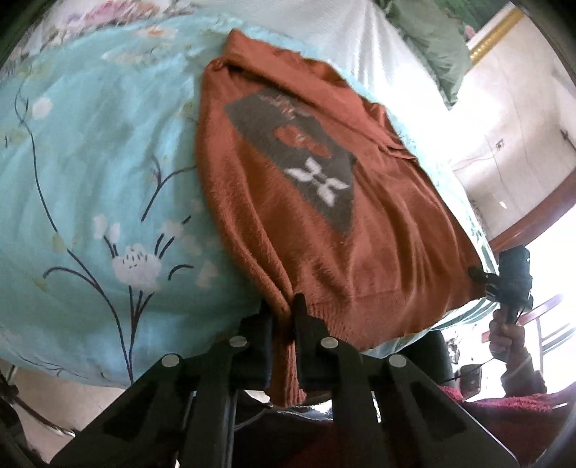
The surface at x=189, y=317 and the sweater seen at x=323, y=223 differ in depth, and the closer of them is the surface at x=189, y=317.
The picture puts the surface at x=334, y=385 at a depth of 6.1 cm.
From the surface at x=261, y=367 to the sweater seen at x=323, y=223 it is 11.8 cm.
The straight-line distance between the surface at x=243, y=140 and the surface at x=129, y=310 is 14.4 cm.
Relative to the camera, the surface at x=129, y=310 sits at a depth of 8.8 cm.
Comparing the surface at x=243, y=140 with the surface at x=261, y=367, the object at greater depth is the surface at x=243, y=140.
